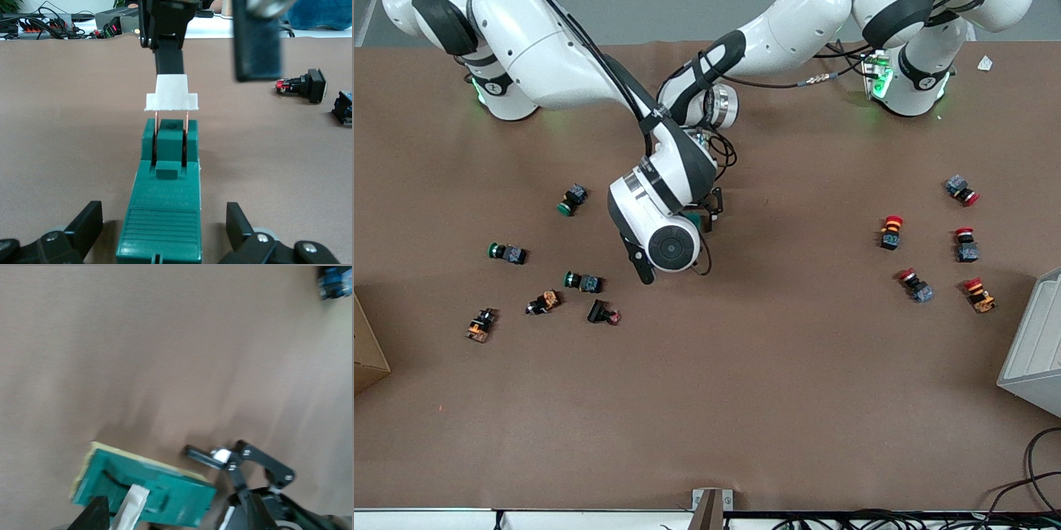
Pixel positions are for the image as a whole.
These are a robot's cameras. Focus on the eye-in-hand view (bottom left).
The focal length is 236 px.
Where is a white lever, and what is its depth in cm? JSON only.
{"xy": [126, 516], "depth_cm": 14.6}
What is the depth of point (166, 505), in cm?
19.8
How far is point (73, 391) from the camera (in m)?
0.177
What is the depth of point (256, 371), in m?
0.253
